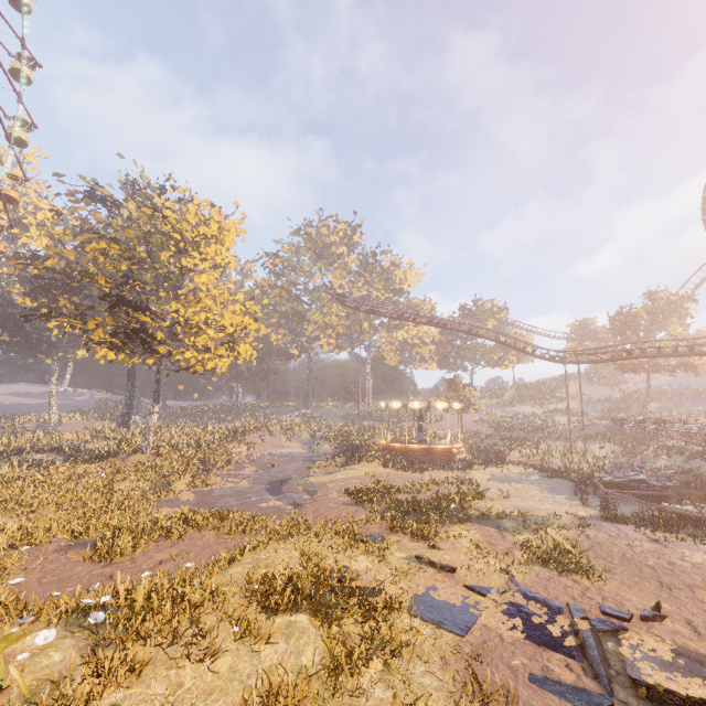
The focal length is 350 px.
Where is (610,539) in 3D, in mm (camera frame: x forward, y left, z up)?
(12172, -8882, -6447)

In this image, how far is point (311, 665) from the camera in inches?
249

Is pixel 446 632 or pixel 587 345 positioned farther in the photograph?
pixel 587 345

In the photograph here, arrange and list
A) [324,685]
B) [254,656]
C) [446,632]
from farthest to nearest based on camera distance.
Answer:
[446,632], [254,656], [324,685]

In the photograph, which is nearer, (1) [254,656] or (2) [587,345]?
(1) [254,656]

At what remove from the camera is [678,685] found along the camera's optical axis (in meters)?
5.66

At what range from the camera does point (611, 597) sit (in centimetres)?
895

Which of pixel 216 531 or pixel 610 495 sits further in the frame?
pixel 610 495

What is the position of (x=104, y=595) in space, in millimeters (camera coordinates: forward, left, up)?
(7352, 5181, -5043)

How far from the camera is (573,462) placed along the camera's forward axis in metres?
29.3

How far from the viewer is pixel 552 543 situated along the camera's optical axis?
11781mm

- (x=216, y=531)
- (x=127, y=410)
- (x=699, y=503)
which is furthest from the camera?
(x=127, y=410)

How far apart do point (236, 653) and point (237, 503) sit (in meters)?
12.5

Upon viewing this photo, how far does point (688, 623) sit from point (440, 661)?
6005 mm

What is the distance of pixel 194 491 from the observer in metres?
20.4

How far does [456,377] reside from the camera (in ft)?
160

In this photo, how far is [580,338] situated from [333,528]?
70.2 m

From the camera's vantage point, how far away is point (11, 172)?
3206cm

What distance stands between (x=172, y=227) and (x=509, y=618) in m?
26.9

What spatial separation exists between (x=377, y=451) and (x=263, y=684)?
1044 inches

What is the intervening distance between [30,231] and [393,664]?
7510 centimetres

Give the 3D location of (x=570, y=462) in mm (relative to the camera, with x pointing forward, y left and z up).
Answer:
(27156, -16760, -8444)

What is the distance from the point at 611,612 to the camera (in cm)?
804
